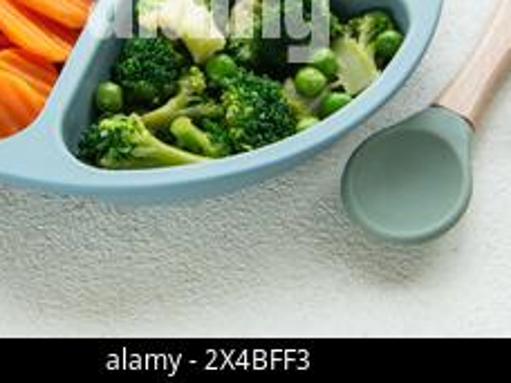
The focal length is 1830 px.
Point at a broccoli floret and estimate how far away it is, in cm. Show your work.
Location: (131, 146)
Edges: (84, 137), (207, 160)
Size in the image = √((207 - 84)² + (160 - 137)²) = 125 px
Actual size ≈ 3.8 cm
Distance from the camera = focal length · actual size / size in the image = 1830 · 3.8 / 125 = 55.6 cm
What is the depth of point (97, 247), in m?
0.562
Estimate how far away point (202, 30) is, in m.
0.580
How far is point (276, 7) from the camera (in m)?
0.580
